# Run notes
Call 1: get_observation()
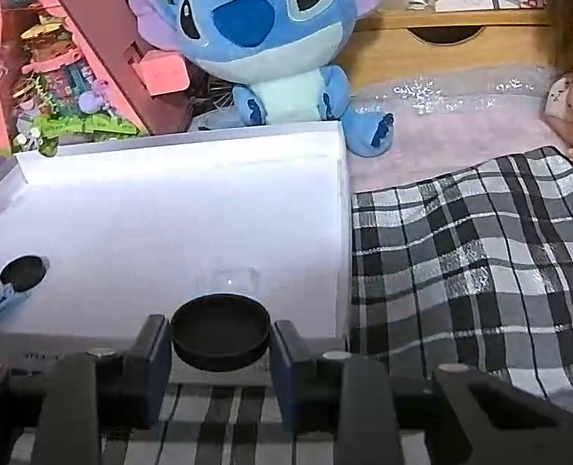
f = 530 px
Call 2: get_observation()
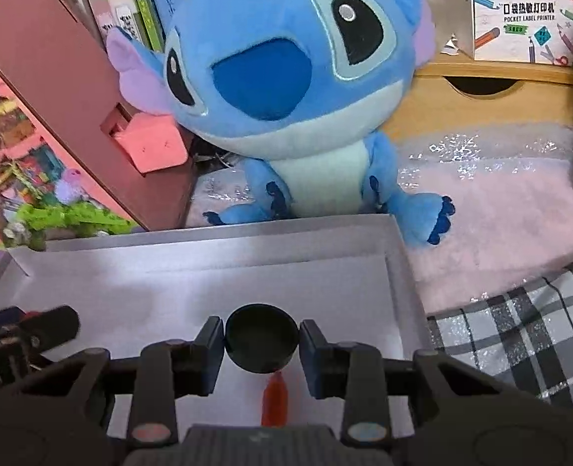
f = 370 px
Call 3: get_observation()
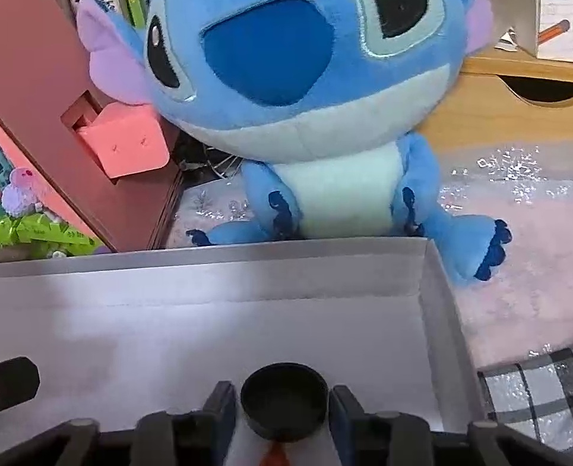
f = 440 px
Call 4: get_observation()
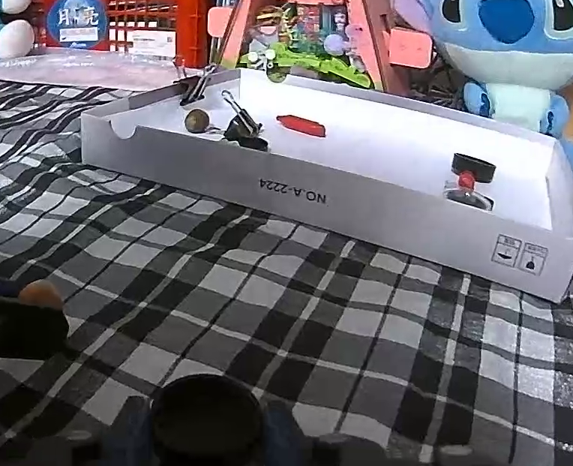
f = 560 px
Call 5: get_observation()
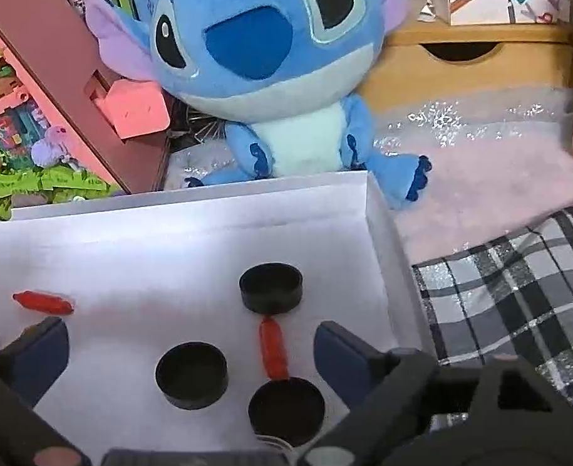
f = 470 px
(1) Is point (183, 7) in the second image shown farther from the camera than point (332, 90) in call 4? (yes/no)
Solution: No
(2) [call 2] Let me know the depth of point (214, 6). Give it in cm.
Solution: 15.4
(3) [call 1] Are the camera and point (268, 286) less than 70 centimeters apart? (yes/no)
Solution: Yes
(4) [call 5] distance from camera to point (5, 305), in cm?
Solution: 25.5
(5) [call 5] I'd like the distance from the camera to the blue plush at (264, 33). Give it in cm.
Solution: 22.5
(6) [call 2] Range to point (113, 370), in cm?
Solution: 7.9
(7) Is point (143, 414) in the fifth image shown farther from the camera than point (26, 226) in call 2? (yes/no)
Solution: No
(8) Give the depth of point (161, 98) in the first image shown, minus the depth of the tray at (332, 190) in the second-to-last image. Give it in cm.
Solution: 17.8
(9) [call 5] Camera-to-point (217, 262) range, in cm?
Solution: 27.2
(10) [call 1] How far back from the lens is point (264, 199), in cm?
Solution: 38.0
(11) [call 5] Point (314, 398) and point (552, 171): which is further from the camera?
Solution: point (552, 171)
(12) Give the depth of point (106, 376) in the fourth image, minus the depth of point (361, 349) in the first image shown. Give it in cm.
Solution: -8.5
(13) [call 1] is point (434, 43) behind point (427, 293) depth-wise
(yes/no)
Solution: Yes
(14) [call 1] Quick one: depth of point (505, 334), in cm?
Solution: 25.2
